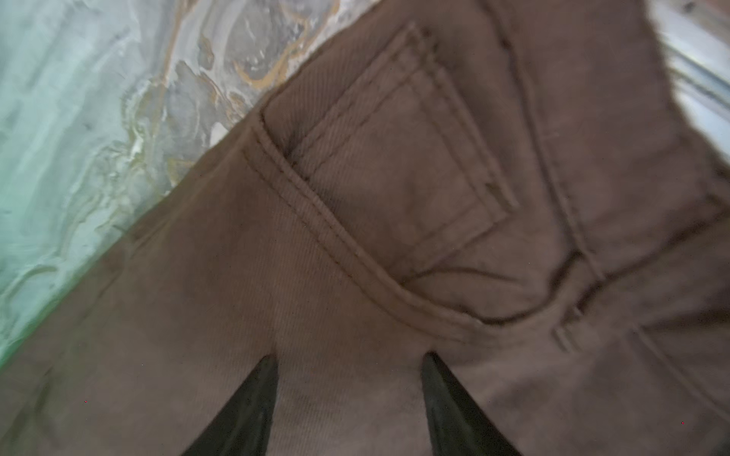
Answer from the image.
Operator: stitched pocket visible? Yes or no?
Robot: Yes.
